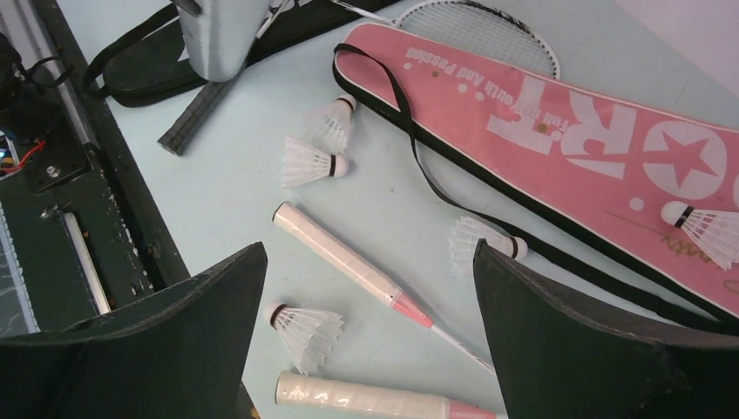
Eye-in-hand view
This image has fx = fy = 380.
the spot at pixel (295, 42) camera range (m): 0.543
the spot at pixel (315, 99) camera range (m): 0.507
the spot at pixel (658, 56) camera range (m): 0.521
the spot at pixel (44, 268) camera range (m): 0.423
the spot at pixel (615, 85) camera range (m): 0.504
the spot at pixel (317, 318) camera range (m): 0.361
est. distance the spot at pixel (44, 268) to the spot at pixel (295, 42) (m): 0.422
